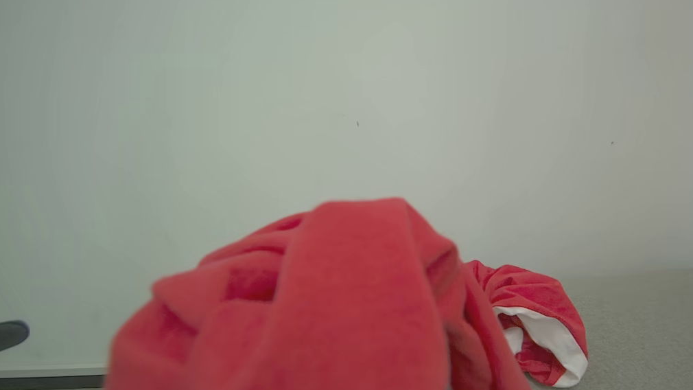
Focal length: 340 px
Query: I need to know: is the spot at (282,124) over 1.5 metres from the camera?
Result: Nope
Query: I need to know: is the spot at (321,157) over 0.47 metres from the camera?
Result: Yep
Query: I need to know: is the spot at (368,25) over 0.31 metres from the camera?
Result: Yep
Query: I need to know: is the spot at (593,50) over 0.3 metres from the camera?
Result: Yep
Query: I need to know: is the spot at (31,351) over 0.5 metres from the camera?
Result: Yep
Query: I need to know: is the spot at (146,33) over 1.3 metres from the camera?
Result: Nope
